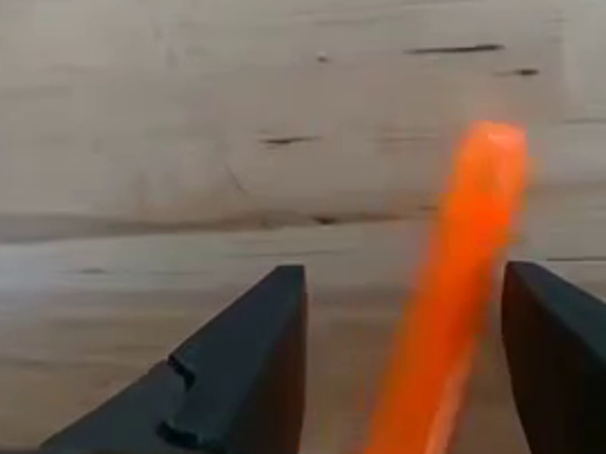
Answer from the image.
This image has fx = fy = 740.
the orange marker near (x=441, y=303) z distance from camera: 4.5 inches
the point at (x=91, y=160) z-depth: 5.0 inches
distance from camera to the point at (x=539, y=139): 4.6 inches
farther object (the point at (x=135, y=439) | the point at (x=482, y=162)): the point at (x=482, y=162)
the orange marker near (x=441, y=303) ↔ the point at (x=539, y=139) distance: 1.2 inches
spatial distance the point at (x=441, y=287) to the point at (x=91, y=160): 2.5 inches
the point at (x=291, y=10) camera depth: 4.7 inches
